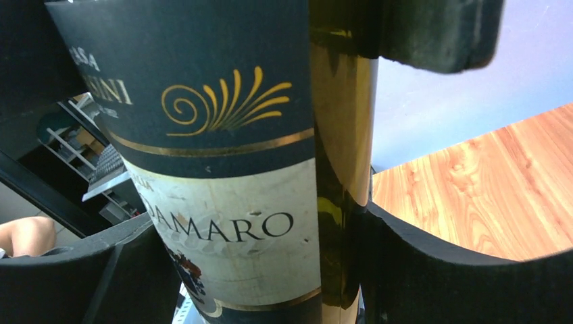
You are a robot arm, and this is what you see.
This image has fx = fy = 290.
### What's the z-distance of the label at [230, 169] from the camera? Report lengths in m. Digits only.
0.061

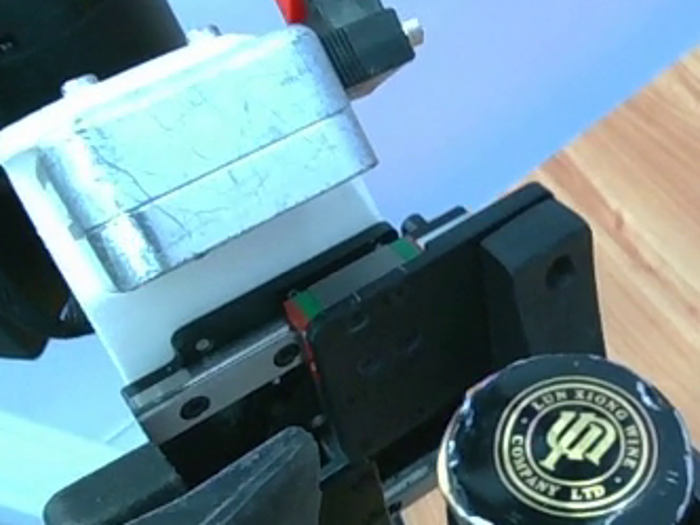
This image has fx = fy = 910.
### What's the z-distance of the black cap at [568, 450] from the camera? Report lengths in m. Digits only.
0.107

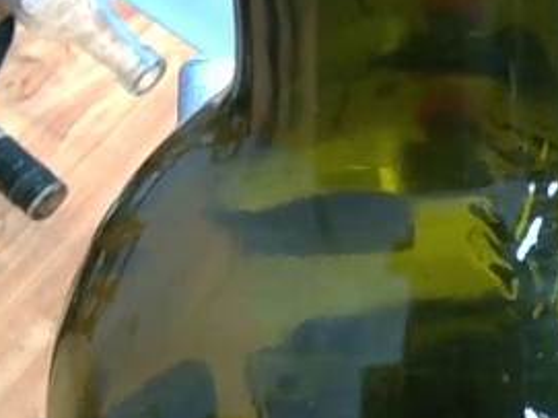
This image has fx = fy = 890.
### What's the z-distance of the spot at pixel [198, 274] from the camera? Report lengths in m. Digits only.
0.077

